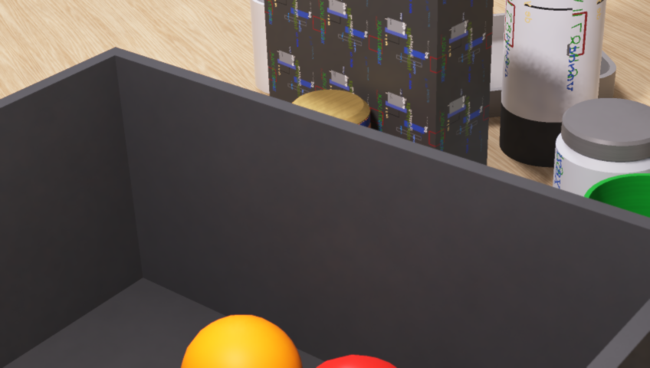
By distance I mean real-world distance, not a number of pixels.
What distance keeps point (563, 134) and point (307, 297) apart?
0.207 metres

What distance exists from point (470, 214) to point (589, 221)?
2.72 inches

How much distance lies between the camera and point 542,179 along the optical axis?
949 mm

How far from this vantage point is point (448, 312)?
66.9 cm

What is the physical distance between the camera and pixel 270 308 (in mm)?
766

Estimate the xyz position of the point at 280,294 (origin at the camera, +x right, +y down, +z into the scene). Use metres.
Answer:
(-0.028, 0.068, 0.754)

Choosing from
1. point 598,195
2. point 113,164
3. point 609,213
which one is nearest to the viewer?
point 609,213

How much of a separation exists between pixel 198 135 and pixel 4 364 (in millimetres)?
189

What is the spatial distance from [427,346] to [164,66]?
0.232m

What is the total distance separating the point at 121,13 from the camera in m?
1.281

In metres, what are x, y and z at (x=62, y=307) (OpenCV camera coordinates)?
(-0.170, 0.079, 0.786)

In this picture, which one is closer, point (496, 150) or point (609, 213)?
point (609, 213)

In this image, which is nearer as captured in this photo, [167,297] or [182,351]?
[182,351]

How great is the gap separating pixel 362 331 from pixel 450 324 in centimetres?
6.8

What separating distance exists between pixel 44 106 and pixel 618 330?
0.356 metres

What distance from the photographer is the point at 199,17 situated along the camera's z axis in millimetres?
1264

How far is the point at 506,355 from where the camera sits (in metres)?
0.655

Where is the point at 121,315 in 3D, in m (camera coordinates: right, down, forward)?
(-0.134, 0.087, 0.803)

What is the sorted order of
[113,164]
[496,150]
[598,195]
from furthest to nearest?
[496,150] > [113,164] > [598,195]

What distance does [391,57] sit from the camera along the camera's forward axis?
0.757m

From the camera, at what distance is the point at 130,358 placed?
763 mm

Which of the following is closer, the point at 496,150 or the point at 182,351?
the point at 182,351

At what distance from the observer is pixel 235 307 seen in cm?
78.9
